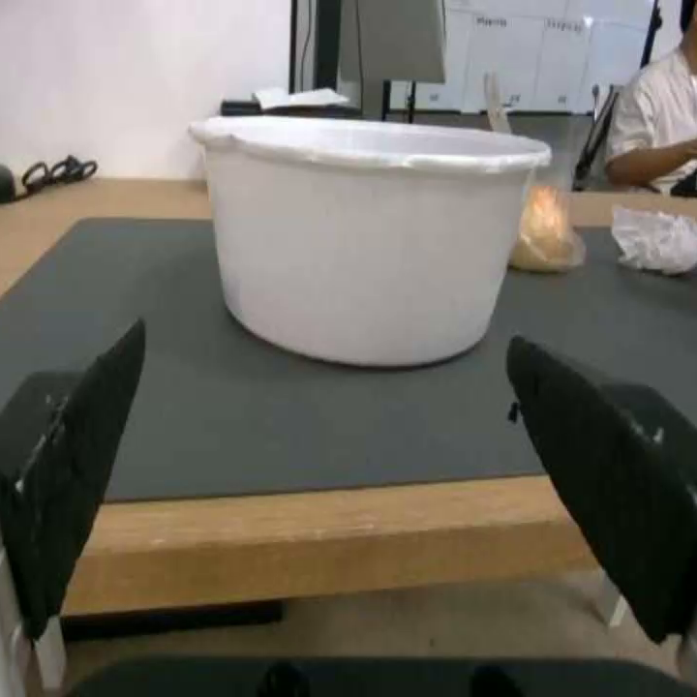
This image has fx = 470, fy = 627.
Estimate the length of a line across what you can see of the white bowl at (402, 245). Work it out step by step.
True size ≈ 17.8 cm
Edges: (214, 231), (509, 254)
Apparent size = √((509 - 214)² + (254 - 231)²) = 296 px
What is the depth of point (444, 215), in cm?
23.7
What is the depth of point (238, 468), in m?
0.204
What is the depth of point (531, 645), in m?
1.088
